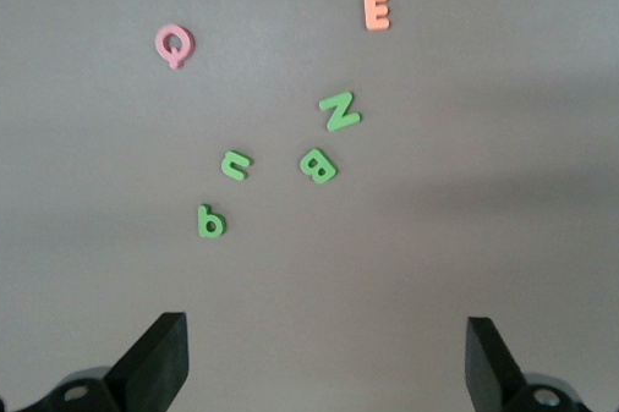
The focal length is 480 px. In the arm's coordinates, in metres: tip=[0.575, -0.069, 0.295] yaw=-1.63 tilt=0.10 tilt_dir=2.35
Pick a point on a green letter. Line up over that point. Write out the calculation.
Green letter: at (317, 166)
Going straight down, the gripper lands at: (366, 176)
Gap right in the picture ≈ -0.046 m
Gap up in the picture ≈ 0.011 m
Picture right, in the arm's axes = (cos(yaw), sin(yaw)) = (cos(-1.63), sin(-1.63)) = (-0.059, -0.998)
Picture up, in the arm's axes = (-sin(yaw), cos(yaw)) = (0.998, -0.059)
Move = gap right * picture right + gap up * picture up = -0.046 * (-0.059, -0.998) + 0.011 * (0.998, -0.059) = (0.014, 0.045) m
Goal = tip + move = (0.575, -0.069) + (0.014, 0.045) = (0.589, -0.024) m
Length of the move = sqrt(0.014^2 + 0.045^2) = 0.047 m
Lined up already (within 0.02 m)? 0.047 >= 0.02, so no
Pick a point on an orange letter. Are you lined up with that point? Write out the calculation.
Orange letter: at (376, 11)
Going straight down, the gripper lands at: (366, 176)
Gap right in the picture ≈ 0.011 m
Gap up in the picture ≈ 0.152 m
Picture right, in the arm's axes = (cos(yaw), sin(yaw)) = (cos(-1.63), sin(-1.63)) = (-0.059, -0.998)
Picture up, in the arm's axes = (-sin(yaw), cos(yaw)) = (0.998, -0.059)
Move = gap right * picture right + gap up * picture up = 0.011 * (-0.059, -0.998) + 0.152 * (0.998, -0.059) = (0.151, -0.020) m
Goal = tip + move = (0.575, -0.069) + (0.151, -0.020) = (0.726, -0.089) m
Length of the move = sqrt(0.151^2 + (-0.020)^2) = 0.152 m
Lined up (within 0.02 m)? 0.152 >= 0.02, so no
